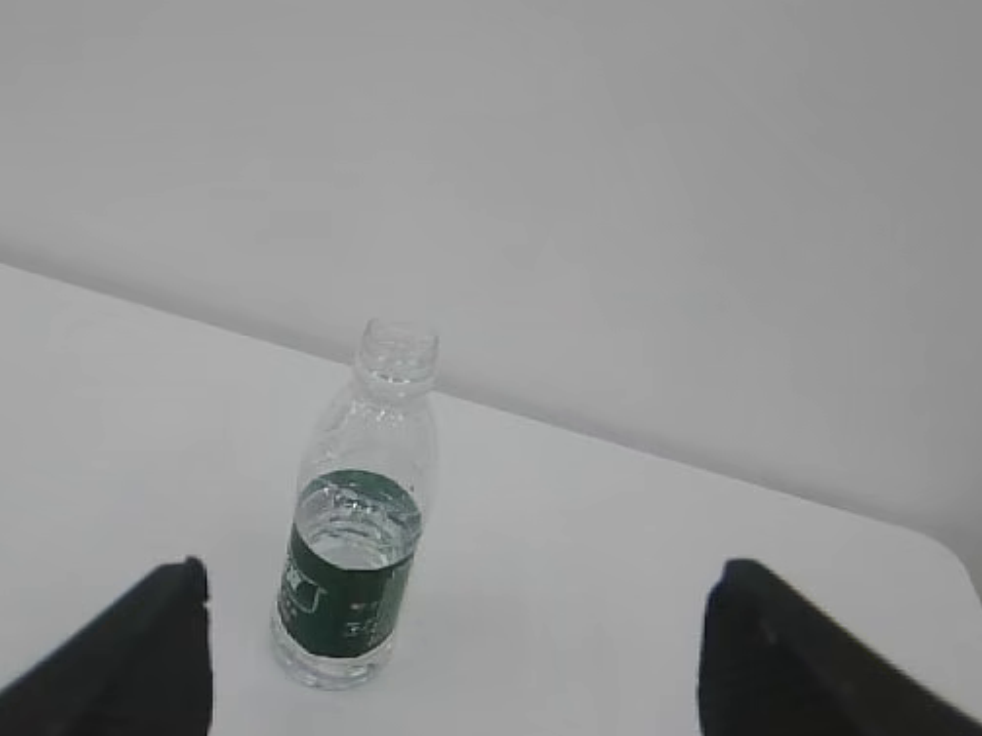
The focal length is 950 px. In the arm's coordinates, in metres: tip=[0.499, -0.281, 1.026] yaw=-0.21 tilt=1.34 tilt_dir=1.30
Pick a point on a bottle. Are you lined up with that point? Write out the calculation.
Bottle: at (352, 547)
Where the gripper would land if lowered straight down: below the image
Gap right in the image ~ 0.012 m
Gap up in the image ~ 0.190 m
Image right, in the arm's axes = (cos(yaw), sin(yaw)) = (cos(-0.21), sin(-0.21)) = (0.978, -0.208)
Image up, in the arm's axes = (-sin(yaw), cos(yaw)) = (0.208, 0.978)
Move = gap right * image right + gap up * image up = 0.012 * (0.978, -0.208) + 0.190 * (0.208, 0.978) = (0.051, 0.183) m
Target = tip + move = (0.499, -0.281) + (0.051, 0.183) = (0.550, -0.098) m
Distance to move = sqrt(0.051**2 + 0.183**2) = 0.190 m
Lined up (within 0.02 m)? 0.190 >= 0.02, so no
